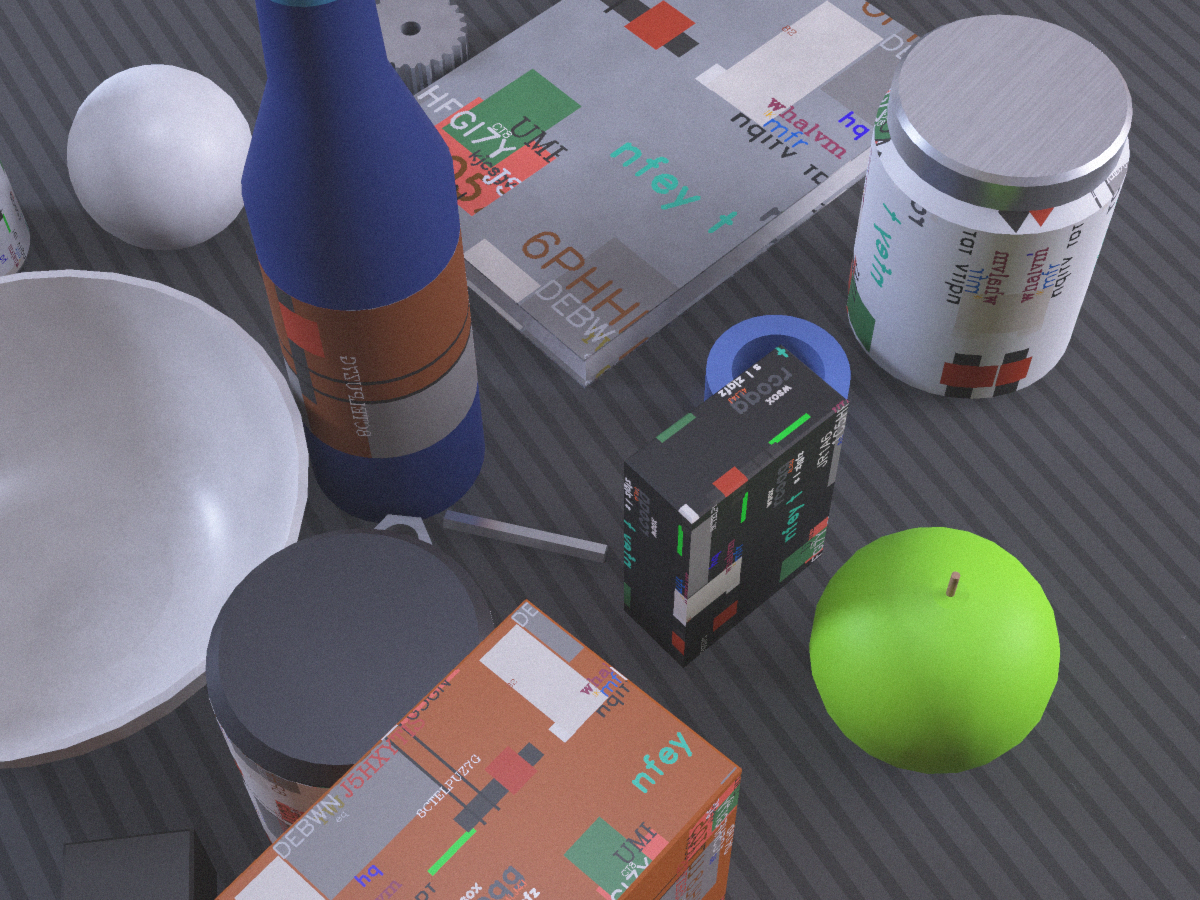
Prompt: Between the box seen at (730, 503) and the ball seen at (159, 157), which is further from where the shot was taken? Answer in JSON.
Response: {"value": "ball"}

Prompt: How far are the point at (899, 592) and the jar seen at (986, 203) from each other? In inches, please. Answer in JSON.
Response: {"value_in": 4.9}

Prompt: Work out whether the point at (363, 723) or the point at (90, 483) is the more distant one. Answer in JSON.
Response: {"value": "point at (90, 483)"}

